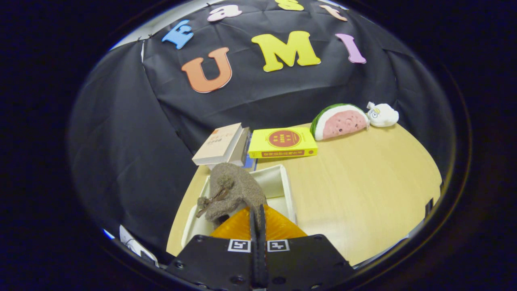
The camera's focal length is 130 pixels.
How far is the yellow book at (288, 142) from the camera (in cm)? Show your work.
Real size ≈ 26.2 cm
Edges: (250, 144), (314, 141)
Size in the image = √((314 − 250)² + (144 − 141)²) = 64 px
Depth = focal length × real size ÷ size in the image = 130 × 26.2 ÷ 64 = 53.2 cm
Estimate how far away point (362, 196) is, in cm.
26.3
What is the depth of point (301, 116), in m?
0.785
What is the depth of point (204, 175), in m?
0.569
